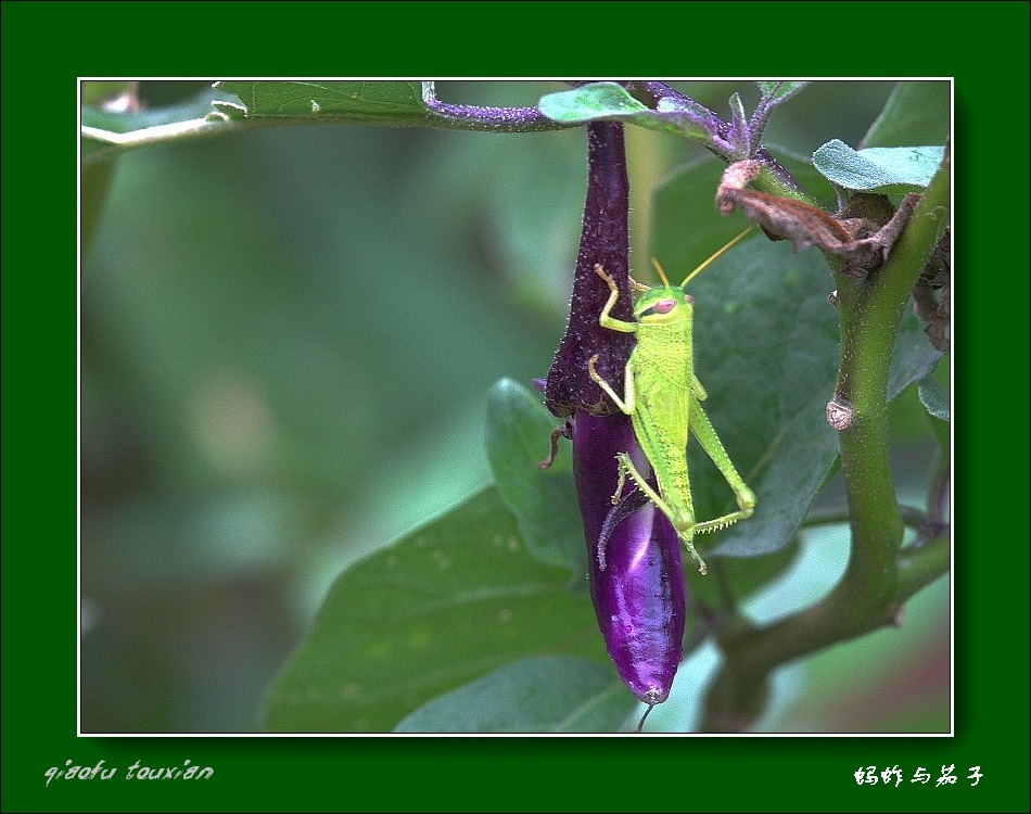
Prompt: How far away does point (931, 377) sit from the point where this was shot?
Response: 0.293 meters

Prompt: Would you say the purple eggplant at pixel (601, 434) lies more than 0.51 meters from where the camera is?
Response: No

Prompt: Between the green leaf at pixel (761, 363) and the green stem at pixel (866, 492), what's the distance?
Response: 0.047 meters

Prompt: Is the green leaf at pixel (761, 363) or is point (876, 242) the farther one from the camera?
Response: The green leaf at pixel (761, 363)

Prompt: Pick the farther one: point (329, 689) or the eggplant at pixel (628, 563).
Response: Point (329, 689)

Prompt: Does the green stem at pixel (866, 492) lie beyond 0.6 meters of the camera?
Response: No

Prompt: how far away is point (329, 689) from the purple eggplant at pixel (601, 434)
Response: 0.117 meters

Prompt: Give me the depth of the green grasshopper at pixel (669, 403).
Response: 0.282 meters

